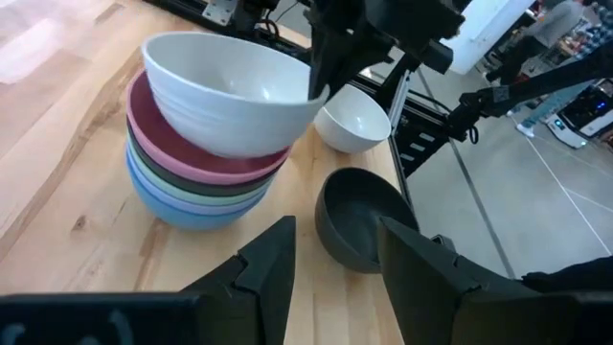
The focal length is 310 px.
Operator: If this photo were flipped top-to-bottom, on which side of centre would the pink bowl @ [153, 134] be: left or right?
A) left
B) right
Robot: A
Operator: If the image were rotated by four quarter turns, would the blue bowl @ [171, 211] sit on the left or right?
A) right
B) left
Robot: B
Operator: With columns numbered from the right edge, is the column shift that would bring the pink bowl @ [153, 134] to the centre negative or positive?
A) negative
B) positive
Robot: A
